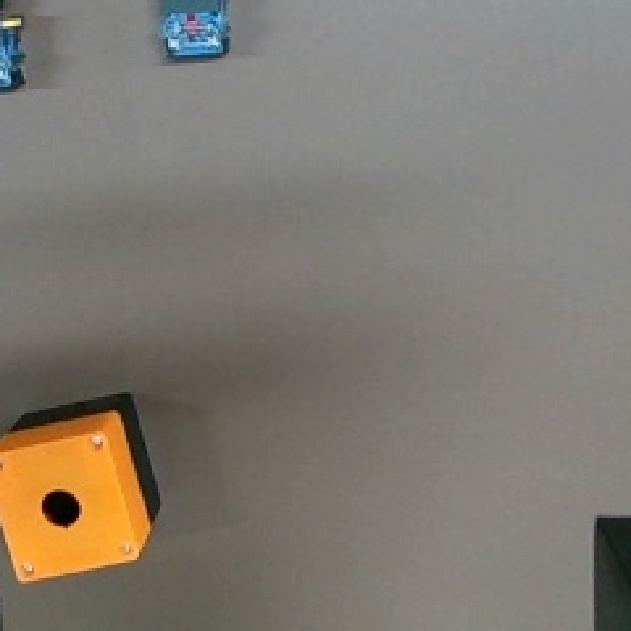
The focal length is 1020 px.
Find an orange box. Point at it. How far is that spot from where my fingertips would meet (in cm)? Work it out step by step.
Where the fingertips would meet: pixel (296, 537), depth ≈ 16.4 cm
Orange box: pixel (72, 490), depth ≈ 56.4 cm
Ahead = object depth − fingertip depth = 56.4 − 16.4 = 40.0 cm
Right of the fingertips ≈ -15.1 cm
Down from the fingertips ≈ 12.0 cm
Total distance = √(ahead² + right² + down²) = √(40.0² + (-15.1)² + 12.0²) = 44.4 cm
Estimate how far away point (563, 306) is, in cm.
60.9
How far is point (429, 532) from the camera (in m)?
0.630
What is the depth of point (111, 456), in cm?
56.5
